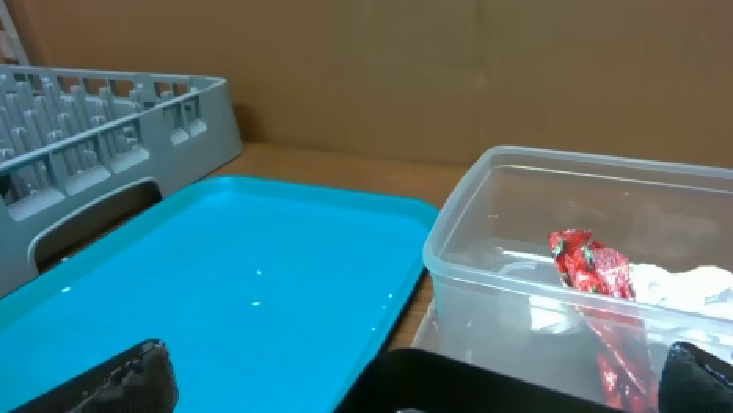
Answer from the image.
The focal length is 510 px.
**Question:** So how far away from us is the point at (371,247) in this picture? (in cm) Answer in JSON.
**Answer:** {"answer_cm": 48.0}

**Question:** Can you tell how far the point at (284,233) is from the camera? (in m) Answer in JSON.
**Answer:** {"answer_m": 0.516}

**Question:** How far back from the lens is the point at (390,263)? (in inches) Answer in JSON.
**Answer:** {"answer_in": 18.0}

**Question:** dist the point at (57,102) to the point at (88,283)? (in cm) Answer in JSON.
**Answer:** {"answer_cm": 41.0}

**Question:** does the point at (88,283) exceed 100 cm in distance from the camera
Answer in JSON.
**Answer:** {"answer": false}

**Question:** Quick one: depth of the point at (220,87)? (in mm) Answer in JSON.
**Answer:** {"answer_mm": 679}

